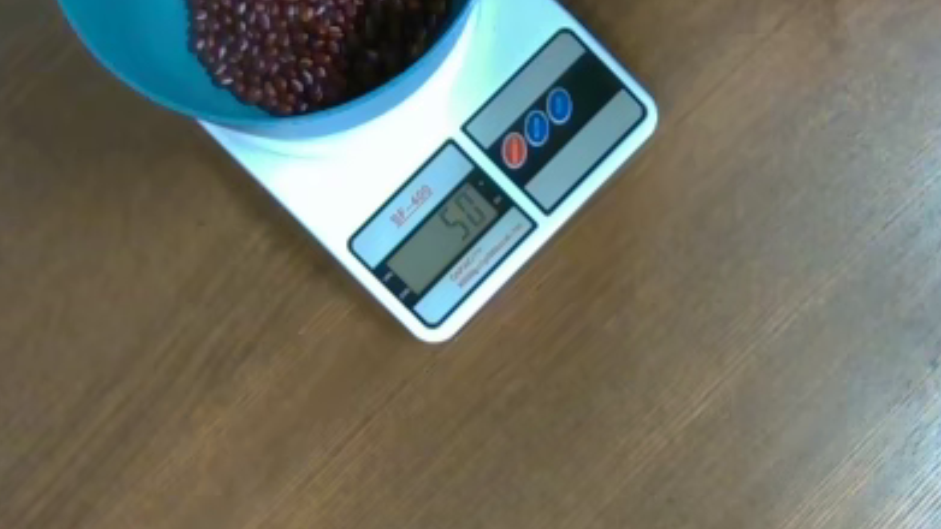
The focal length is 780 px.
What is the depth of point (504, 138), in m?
0.352
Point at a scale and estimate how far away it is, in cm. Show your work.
Pixel: (431, 193)
Endpoints: (317, 240), (555, 2)
Apparent span = √((555 − 317)² + (240 − 2)²) = 337 px
Actual span ≈ 15.3 cm
Depth = focal length × actual span / apparent span = 780 × 15.3 / 337 = 35.4 cm
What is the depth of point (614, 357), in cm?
36.3
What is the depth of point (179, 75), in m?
0.323
